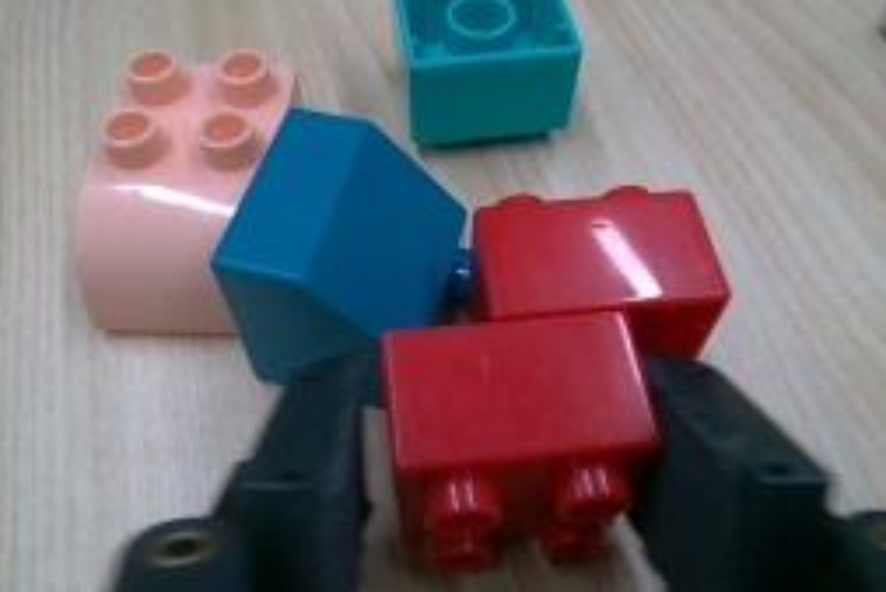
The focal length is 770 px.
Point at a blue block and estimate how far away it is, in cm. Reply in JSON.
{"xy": [334, 260], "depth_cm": 10.5}
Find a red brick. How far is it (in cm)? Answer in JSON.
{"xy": [520, 411], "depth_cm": 9.0}
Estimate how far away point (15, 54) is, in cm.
17.1
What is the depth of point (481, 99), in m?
0.142
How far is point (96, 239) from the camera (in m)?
0.122
